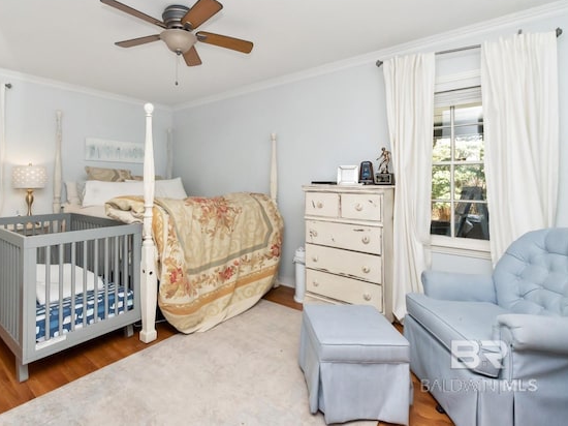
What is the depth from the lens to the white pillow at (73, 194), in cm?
354.9
